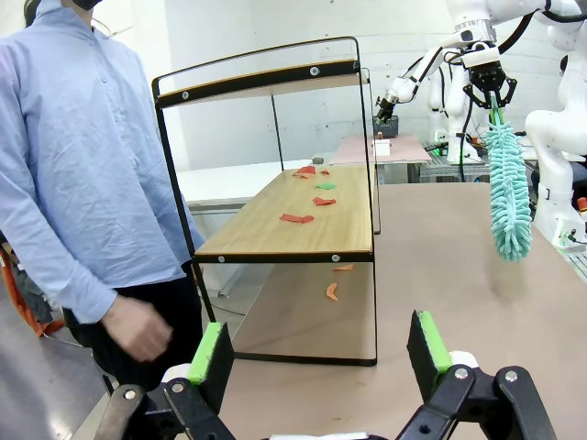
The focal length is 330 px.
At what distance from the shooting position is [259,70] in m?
0.28

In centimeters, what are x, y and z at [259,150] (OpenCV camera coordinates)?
(-31.6, -68.0, 296.3)

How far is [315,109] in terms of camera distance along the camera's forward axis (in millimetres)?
3387

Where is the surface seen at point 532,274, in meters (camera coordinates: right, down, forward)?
(0.428, 0.088, 0.483)

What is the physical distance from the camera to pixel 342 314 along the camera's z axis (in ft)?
1.59

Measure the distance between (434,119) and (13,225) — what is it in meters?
2.90

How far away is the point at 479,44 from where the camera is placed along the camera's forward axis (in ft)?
1.68

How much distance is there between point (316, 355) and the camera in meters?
0.41

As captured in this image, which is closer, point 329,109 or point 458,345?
point 458,345

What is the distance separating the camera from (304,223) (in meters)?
0.41

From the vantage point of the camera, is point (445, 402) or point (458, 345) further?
point (458, 345)

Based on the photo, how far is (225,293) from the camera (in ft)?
6.93

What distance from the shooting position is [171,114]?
1.81 meters

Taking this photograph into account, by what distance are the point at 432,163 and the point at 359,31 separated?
6.479 feet

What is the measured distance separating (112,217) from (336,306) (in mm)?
409

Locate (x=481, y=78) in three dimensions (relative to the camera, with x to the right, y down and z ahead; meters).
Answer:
(0.394, -0.309, 0.573)

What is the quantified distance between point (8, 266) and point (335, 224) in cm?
229.9

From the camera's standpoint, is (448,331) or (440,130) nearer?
(448,331)

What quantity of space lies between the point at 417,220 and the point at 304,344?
18.51 inches

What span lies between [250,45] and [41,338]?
320.9cm

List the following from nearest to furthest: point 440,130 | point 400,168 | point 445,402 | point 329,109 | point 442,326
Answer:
1. point 445,402
2. point 442,326
3. point 440,130
4. point 400,168
5. point 329,109

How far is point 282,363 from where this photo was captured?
0.41 metres

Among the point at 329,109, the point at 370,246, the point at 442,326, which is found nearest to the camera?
the point at 370,246
